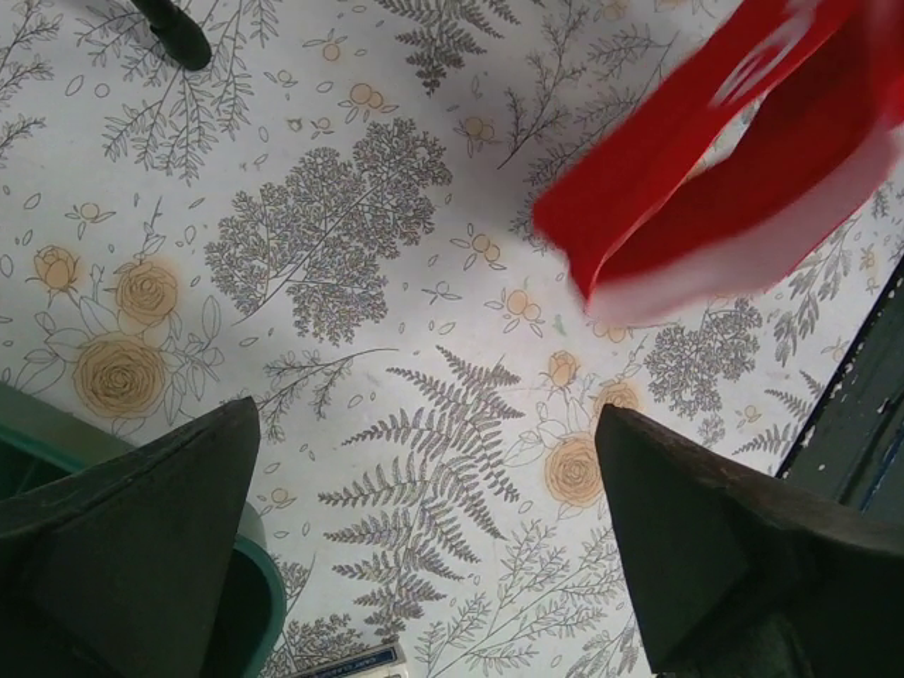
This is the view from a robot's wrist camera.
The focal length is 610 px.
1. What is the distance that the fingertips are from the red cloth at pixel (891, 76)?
16cm.
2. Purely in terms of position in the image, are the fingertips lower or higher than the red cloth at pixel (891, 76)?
Lower.
